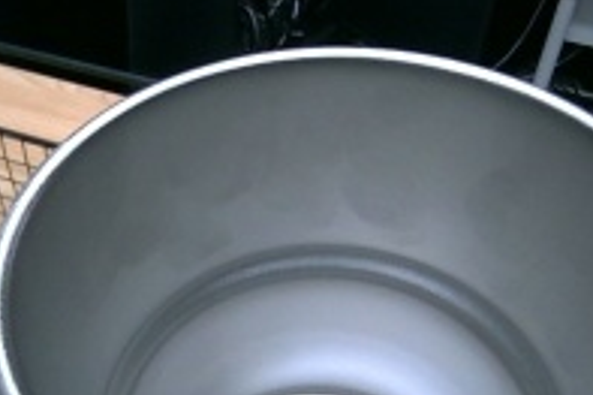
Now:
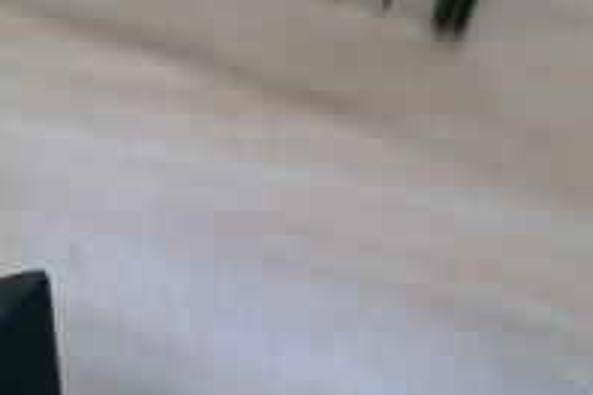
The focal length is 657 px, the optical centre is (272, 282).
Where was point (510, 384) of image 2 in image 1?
out of view
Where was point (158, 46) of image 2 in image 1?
out of view
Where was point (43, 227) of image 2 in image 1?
out of view
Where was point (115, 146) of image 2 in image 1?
out of view
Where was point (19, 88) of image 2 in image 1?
out of view
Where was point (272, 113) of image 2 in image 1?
out of view
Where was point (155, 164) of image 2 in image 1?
out of view
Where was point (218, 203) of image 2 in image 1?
out of view
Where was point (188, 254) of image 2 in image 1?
out of view
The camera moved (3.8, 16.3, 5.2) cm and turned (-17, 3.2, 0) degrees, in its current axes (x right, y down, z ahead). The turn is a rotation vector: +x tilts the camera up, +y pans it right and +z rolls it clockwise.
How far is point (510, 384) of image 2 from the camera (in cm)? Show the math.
Match in image 1: out of view, so can't triangulate
Estimated depth ≈ 12.1 cm
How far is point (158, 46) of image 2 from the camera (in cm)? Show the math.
Match in image 1: out of view, so can't triangulate
Estimated depth ≈ 15.9 cm
